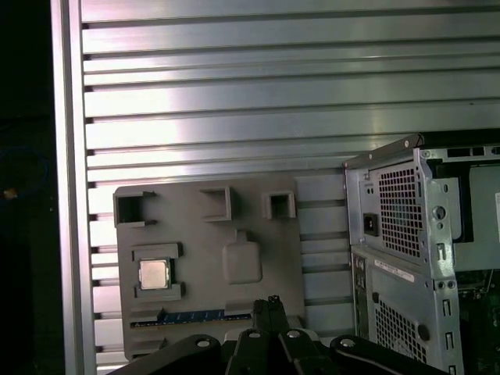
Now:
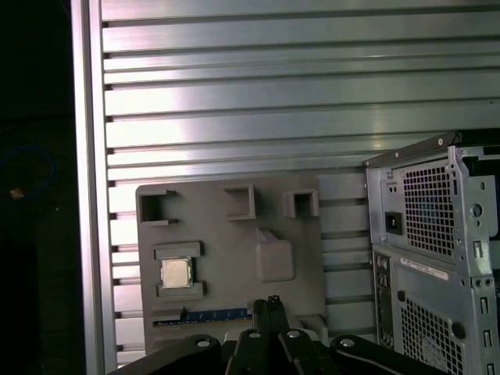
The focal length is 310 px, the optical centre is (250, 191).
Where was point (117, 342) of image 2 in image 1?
[96, 343]
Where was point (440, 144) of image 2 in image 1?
[406, 146]
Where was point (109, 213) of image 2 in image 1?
[89, 214]
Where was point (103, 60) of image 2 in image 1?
[83, 62]
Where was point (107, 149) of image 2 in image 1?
[87, 151]
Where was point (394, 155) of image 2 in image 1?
[369, 157]
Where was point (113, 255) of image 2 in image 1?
[93, 256]
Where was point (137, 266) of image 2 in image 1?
[116, 267]
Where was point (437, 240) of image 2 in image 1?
[407, 242]
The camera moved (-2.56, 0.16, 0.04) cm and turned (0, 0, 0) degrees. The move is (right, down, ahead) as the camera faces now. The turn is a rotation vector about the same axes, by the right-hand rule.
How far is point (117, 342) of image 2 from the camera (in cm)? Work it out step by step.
Same point in image 1: (96, 343)
Lens distortion: small
Without the rotation = (96, 343) rotated by (0, 0, 0) degrees = (96, 343)
Shift in x = 96 − 117 = -21 px
Pixels from centre = 96 − 250 = -154 px
Depth = (focal length × move right − pixels from centre × move ahead) / shift = (310 × (-2.56) − (-154) × 0.04) / (-21) = (-793.6 − (-6.16)) / (-21) = -787.44 / (-21) = 37.5 cm
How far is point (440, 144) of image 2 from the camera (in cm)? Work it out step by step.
Same point in image 1: (406, 146)
Lens distortion: small
Without the rotation = (406, 146) rotated by (0, 0, 0) degrees = (406, 146)
Shift in x = 406 − 440 = -34 px
Pixels from centre = 406 − 250 = 156 px
Depth = (focal length × move right − pixels from centre × move ahead) / shift = (310 × (-2.56) − 156 × 0.04) / (-34) = (-793.6 − 6.24) / (-34) = -799.84 / (-34) = 23.5 cm
